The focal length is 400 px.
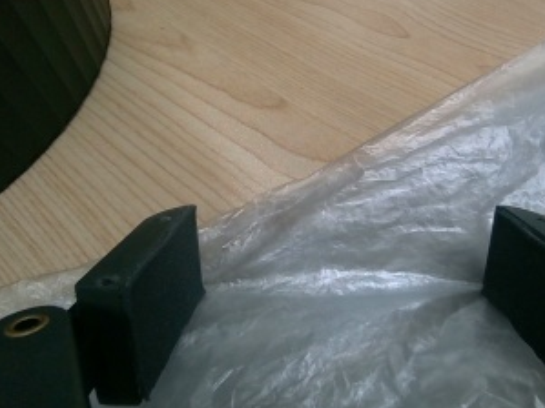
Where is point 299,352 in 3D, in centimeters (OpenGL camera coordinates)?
(0.7, -3.5, -9.2)

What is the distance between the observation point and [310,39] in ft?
0.492

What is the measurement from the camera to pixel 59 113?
13.3 centimetres

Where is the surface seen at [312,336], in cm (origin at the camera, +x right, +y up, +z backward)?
(1.0, -3.1, -9.4)

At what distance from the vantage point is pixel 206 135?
0.429 ft

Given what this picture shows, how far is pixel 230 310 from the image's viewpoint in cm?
9.5

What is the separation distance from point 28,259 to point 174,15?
10.6 centimetres

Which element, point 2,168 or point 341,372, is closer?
point 341,372

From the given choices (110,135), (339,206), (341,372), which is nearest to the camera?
(341,372)

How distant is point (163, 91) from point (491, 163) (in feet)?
0.365

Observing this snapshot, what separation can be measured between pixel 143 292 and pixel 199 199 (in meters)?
0.055

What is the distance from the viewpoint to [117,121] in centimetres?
13.7

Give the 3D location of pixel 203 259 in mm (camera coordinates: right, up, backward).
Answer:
(-18, -15, -107)

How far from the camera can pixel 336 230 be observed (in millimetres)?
110

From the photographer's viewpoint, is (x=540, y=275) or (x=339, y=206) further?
(x=339, y=206)

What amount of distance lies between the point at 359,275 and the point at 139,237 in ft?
0.181

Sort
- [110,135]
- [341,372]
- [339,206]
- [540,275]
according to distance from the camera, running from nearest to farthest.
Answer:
[540,275]
[341,372]
[339,206]
[110,135]

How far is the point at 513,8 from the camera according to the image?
0.151 m

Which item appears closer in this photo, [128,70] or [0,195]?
[0,195]

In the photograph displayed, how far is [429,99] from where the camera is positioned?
0.130 metres

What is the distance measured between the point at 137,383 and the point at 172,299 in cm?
1.6

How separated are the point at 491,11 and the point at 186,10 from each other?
4.82 inches

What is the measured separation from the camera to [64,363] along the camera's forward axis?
0.172 ft
